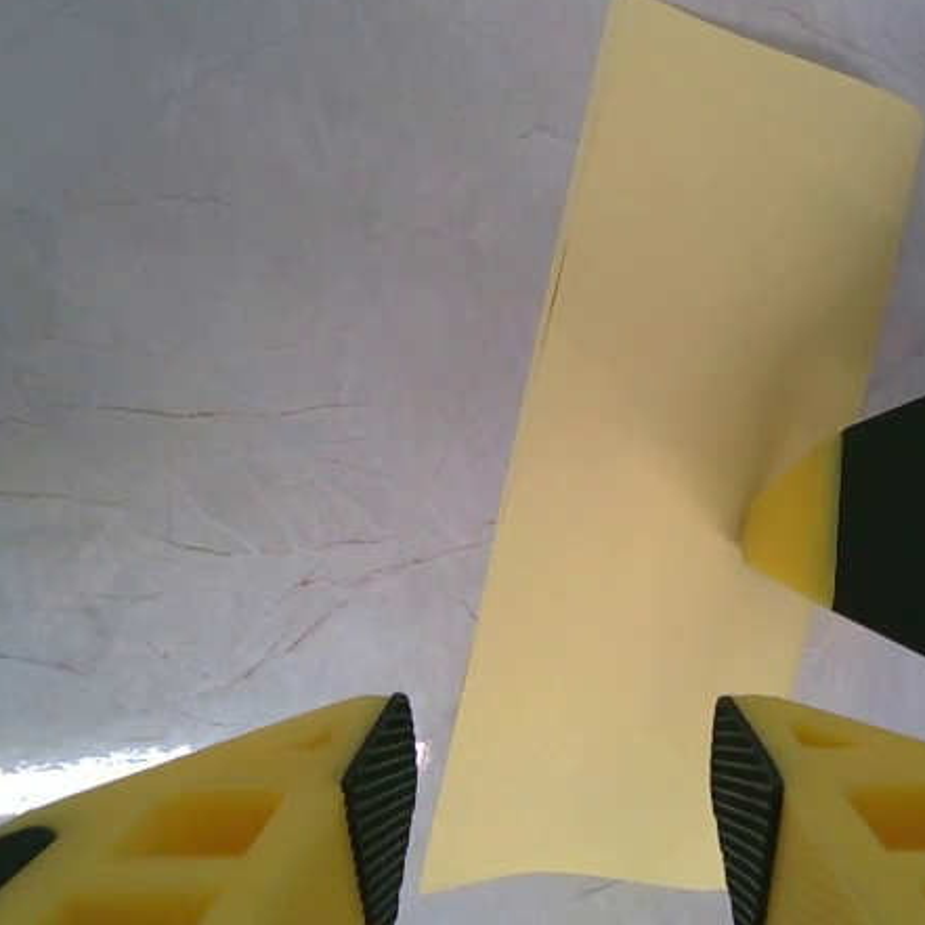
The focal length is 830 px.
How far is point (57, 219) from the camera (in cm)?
12.0
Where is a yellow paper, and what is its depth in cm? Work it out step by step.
Pixel: (730, 225)
Edges: (588, 874), (771, 51)
Size in pixels = √((771 - 588)² + (874 - 51)²) = 843 px
Physical size ≈ 20.9 cm
Distance from the camera = focal length × physical size / size in pixels = 830 × 20.9 / 843 = 20.6 cm
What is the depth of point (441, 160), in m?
0.154
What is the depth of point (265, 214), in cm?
13.7
